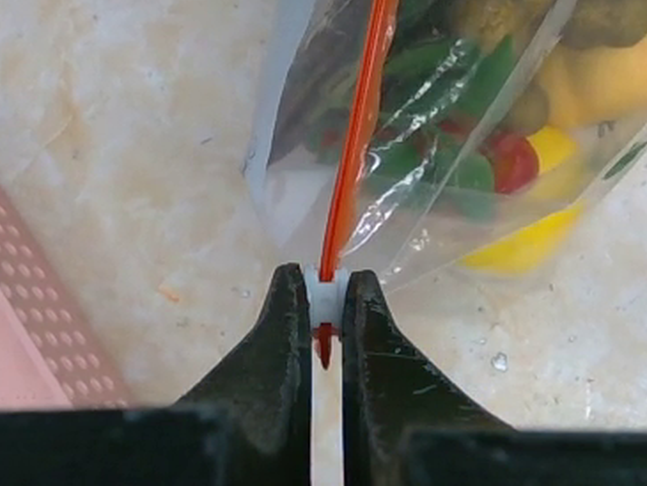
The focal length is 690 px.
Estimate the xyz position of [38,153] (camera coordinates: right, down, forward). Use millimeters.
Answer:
(-175, -55, 423)

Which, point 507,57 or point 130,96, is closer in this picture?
point 507,57

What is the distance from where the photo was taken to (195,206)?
404 mm

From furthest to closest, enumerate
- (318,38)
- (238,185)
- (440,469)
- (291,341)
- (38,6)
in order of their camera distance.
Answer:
(38,6)
(238,185)
(318,38)
(291,341)
(440,469)

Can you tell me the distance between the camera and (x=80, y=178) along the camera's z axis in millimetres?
417

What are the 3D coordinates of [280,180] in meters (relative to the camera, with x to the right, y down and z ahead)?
(-0.011, -0.016, 0.172)

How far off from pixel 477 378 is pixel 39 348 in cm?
22.1

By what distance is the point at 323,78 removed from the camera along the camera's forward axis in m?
0.17

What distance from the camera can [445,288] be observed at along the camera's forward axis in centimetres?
37.7

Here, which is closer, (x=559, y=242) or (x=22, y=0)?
(x=559, y=242)

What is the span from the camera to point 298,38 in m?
0.18

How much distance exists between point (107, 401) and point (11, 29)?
0.25 metres

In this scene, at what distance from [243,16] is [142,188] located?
0.12 m

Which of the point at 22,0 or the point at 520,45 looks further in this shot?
the point at 22,0

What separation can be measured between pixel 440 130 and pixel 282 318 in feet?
0.27

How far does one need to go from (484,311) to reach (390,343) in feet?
0.92

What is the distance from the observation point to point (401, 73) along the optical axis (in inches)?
6.79

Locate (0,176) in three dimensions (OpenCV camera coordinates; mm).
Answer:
(-199, -41, 426)

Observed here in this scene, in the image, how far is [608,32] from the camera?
216mm

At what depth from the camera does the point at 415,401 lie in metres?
0.08

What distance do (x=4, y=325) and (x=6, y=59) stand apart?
0.17 metres

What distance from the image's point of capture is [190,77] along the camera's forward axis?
411 millimetres

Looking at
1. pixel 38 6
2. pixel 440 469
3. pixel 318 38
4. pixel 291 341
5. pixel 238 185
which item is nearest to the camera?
pixel 440 469
